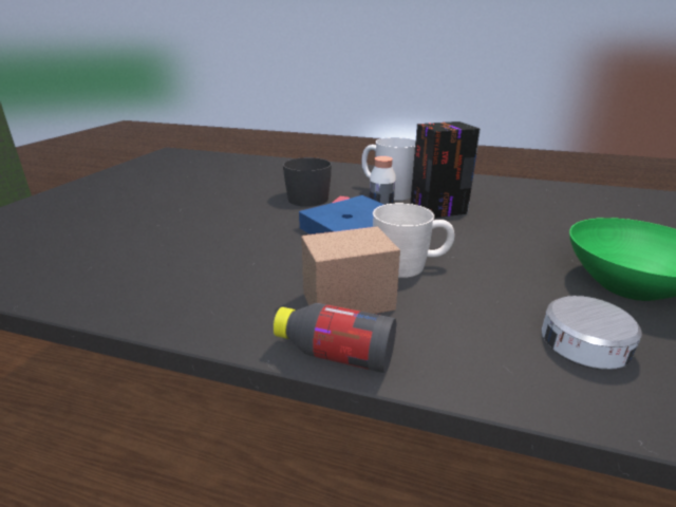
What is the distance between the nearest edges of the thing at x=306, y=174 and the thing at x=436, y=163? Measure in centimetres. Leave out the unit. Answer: 14.9
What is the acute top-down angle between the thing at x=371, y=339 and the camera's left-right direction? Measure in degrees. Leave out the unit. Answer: 19
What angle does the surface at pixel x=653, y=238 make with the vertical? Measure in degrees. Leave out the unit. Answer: 30
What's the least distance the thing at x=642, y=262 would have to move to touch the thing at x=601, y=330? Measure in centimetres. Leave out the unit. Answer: 4.7
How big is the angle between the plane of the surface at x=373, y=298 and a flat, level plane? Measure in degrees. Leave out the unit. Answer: 90
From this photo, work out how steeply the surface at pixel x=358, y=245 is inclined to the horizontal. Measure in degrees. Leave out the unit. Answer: 0
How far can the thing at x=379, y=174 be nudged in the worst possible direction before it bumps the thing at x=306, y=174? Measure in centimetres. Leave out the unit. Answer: 7.8
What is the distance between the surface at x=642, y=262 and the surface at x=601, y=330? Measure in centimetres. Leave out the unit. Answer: 23.6
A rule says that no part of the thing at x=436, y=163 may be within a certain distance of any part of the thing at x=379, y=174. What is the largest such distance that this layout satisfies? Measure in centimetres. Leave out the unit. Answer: 3.4
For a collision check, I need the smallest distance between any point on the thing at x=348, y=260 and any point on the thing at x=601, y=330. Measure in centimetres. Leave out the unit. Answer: 15.7
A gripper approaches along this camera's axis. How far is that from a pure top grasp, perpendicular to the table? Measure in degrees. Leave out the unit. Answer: 63
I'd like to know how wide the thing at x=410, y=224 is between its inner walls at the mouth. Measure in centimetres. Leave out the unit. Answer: 7.7
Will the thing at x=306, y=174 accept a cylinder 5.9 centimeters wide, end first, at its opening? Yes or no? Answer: Yes.
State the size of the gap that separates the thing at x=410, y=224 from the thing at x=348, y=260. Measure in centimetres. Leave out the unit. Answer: 2.1
